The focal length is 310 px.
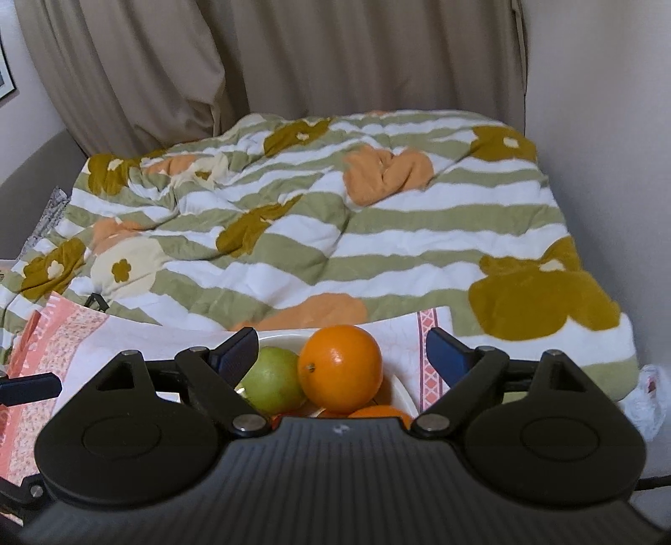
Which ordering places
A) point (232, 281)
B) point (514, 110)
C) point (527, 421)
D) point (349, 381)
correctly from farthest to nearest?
point (514, 110), point (232, 281), point (349, 381), point (527, 421)

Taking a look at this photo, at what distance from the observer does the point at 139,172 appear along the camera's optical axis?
911 mm

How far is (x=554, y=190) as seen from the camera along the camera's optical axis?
0.816m

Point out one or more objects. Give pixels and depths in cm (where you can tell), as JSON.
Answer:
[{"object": "top orange", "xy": [341, 368], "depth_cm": 18.1}, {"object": "crumpled plastic bag", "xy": [646, 398]}, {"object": "apple", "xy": [273, 384], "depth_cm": 20.1}]

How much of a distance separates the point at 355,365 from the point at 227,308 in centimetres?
39.7

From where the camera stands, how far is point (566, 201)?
0.744 meters

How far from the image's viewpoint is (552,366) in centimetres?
7.4

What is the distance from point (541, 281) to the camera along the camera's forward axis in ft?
1.184

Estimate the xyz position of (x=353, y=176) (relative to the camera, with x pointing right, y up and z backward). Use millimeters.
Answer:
(31, 186, -701)

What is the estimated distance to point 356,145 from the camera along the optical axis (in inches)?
32.42

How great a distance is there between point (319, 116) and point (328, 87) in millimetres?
141

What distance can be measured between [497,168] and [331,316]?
547 millimetres

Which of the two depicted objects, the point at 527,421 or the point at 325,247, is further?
the point at 325,247

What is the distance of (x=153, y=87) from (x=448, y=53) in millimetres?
1192

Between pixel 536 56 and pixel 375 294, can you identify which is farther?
pixel 536 56

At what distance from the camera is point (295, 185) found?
0.777m

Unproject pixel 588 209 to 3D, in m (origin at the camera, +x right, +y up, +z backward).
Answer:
(0.656, 0.128, -0.628)

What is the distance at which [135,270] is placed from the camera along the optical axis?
68.4cm
